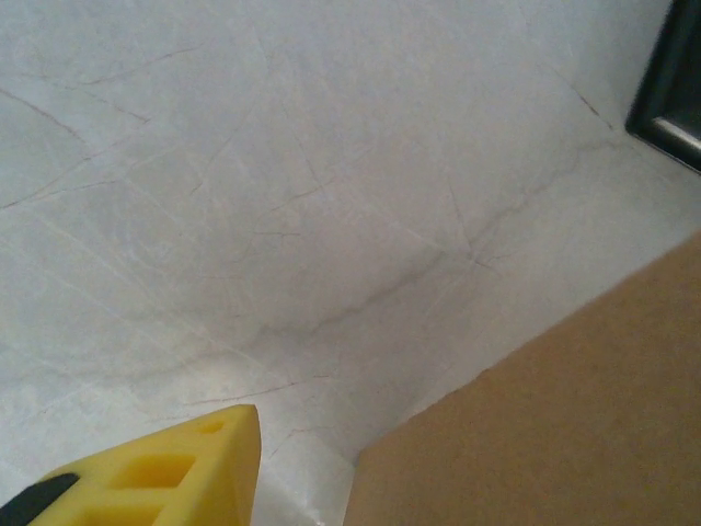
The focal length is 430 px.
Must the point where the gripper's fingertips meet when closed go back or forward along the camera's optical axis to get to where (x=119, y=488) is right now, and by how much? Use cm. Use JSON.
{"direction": "back", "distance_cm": 3.2}

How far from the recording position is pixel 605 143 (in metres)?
0.149

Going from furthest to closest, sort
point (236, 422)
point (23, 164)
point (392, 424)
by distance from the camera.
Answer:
point (392, 424) > point (23, 164) > point (236, 422)

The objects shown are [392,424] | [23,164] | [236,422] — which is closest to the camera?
[236,422]

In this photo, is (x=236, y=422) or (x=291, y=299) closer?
(x=236, y=422)

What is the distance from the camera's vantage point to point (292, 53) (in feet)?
0.411

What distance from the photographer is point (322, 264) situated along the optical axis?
12.9 cm

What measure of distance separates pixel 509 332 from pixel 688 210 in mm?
85

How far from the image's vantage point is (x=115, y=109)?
0.116 m

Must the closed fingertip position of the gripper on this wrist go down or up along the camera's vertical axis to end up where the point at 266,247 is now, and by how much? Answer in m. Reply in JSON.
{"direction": "up", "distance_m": 0.040}

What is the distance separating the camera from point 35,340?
11.3cm

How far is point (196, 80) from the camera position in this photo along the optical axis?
0.120m

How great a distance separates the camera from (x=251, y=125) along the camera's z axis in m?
0.124

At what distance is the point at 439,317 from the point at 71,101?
122 mm

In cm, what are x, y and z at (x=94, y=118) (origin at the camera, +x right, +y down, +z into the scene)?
(-6.7, -3.9, 11.5)

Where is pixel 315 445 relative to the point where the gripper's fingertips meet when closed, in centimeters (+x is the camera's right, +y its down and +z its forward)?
(-0.9, 2.0, 3.8)

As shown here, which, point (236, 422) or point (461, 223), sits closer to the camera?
point (236, 422)

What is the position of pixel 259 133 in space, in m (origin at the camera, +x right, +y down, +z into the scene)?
(-0.025, -0.038, 0.124)

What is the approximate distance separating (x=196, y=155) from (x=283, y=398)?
75 mm

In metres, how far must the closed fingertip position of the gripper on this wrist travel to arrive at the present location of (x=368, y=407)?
0.043

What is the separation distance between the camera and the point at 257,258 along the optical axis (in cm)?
12.5

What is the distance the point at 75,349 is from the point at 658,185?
0.198 metres

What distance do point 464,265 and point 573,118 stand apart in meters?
0.064

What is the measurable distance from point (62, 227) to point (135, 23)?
5.9cm

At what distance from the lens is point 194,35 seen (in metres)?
0.119

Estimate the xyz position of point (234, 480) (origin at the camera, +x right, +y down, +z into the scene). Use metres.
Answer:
(-0.019, 0.037, 0.073)

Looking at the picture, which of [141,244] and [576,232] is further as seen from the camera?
[576,232]
